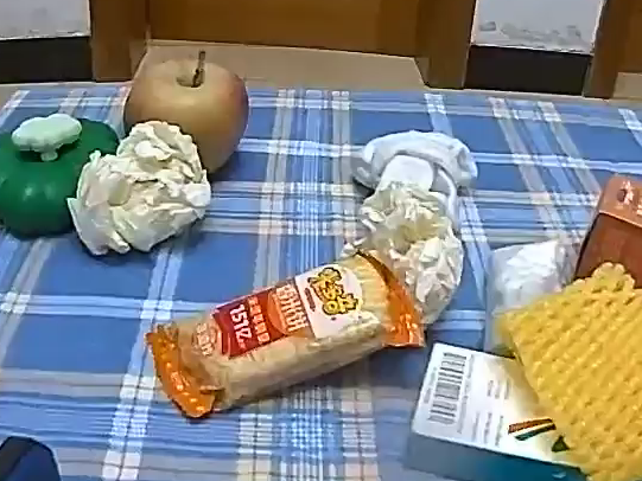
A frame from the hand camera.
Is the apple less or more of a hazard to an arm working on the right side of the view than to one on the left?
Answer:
less
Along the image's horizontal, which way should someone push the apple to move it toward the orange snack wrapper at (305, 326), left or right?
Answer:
right
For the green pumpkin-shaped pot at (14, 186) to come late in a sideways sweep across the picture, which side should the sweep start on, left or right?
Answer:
right
